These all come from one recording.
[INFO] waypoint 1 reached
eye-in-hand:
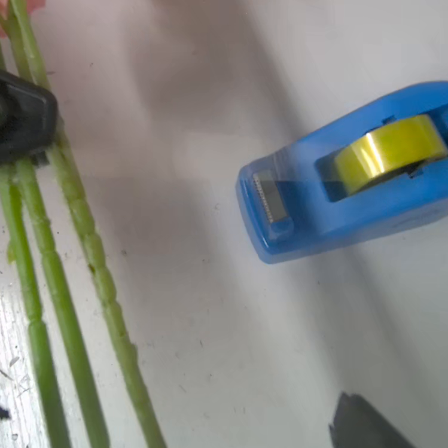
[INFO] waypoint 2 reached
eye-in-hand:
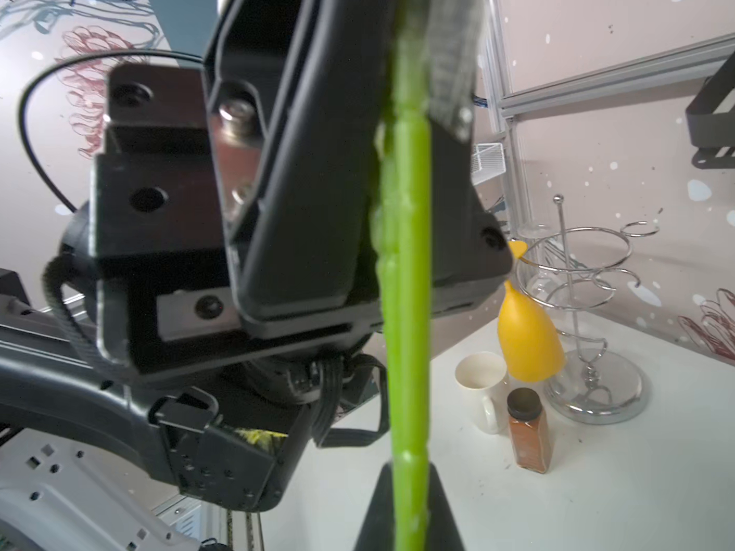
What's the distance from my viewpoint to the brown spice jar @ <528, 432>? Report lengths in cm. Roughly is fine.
45
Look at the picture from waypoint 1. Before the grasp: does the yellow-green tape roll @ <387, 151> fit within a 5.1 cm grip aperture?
yes
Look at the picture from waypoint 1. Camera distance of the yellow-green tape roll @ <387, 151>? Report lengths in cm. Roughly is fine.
18
